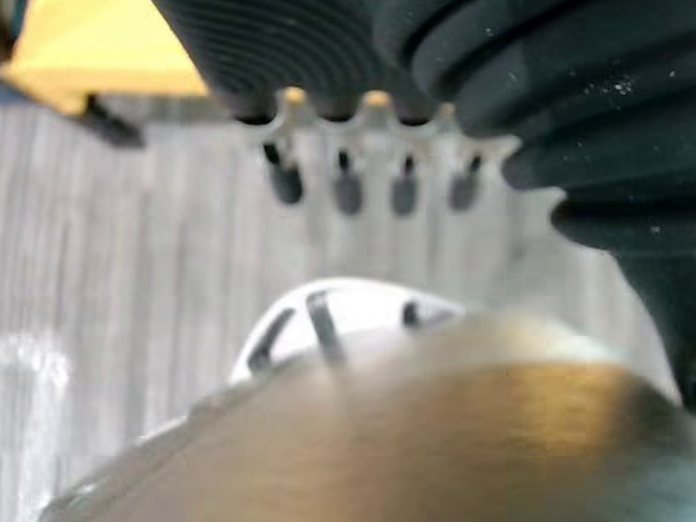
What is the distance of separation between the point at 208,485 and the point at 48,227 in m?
0.673

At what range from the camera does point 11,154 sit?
61.9cm

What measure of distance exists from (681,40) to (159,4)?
0.085 m

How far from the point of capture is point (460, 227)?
548mm

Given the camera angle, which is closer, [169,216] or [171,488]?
[171,488]

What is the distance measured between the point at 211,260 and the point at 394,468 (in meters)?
0.537

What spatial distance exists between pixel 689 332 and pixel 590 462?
0.030 metres

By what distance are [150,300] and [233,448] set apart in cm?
53.5

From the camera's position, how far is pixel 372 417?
0.100 m

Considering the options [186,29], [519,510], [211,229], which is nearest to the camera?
[519,510]

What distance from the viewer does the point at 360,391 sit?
4.67 inches

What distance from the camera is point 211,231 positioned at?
0.574 meters

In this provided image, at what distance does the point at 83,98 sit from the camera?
483mm

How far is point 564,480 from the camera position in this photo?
61mm

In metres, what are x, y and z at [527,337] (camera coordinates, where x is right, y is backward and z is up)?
(0.052, -0.107, -0.022)

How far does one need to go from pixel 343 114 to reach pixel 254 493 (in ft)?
0.313

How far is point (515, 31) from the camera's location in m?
0.057

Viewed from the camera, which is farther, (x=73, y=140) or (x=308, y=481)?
(x=73, y=140)

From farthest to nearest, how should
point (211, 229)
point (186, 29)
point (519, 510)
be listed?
1. point (211, 229)
2. point (186, 29)
3. point (519, 510)

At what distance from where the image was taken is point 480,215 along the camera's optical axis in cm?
54.8

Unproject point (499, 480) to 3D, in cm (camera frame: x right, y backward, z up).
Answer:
(2.8, -6.6, -4.0)

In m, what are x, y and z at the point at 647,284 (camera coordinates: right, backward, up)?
(0.055, -0.068, -0.004)

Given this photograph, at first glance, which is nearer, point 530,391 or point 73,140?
point 530,391
